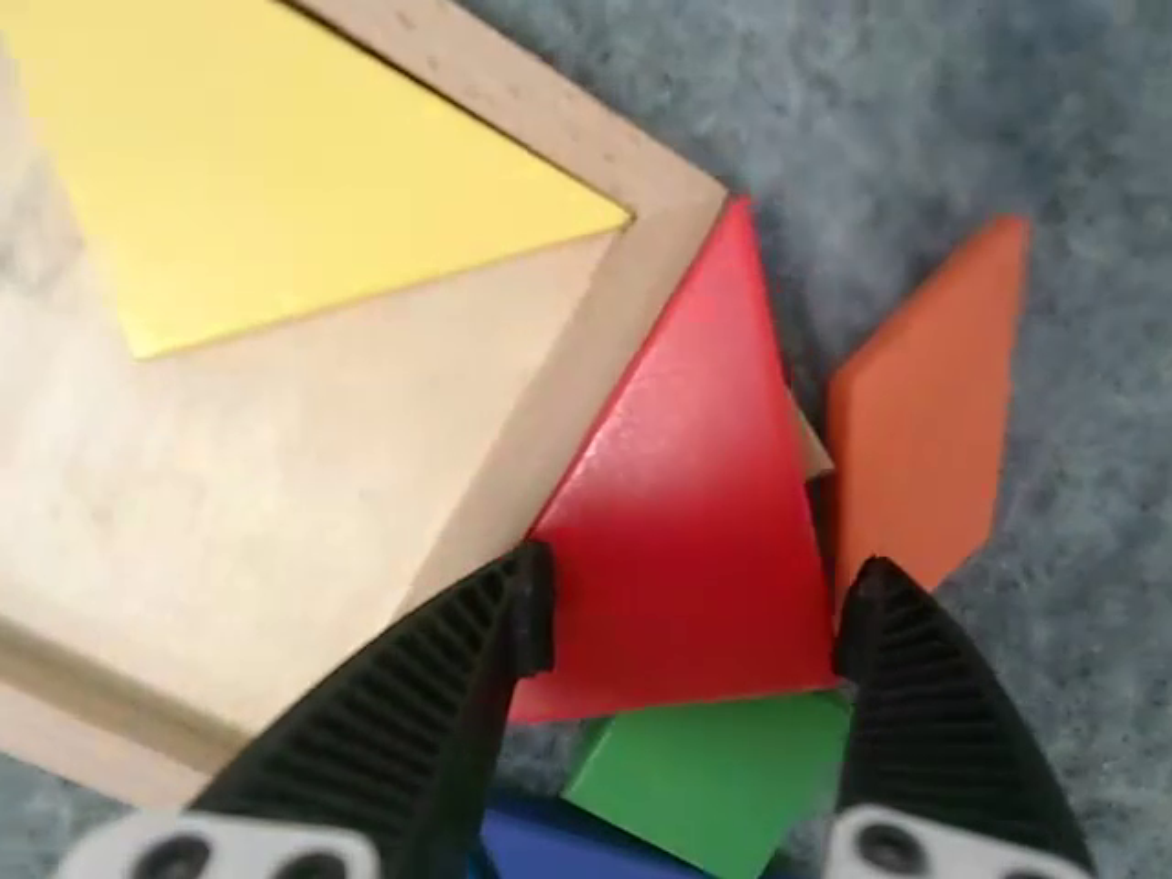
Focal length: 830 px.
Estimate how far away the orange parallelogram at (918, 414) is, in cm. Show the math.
Actual size ≈ 2.6 cm
Endpoints: (828, 403), (1006, 426)
Apparent size = √((1006 − 828)² + (426 − 403)²) = 179 px
Distance from the camera = focal length × actual size ÷ apparent size = 830 × 2.6 ÷ 179 = 12.1 cm
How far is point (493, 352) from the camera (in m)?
0.121
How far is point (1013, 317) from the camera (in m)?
0.120
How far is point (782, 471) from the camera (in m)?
0.116
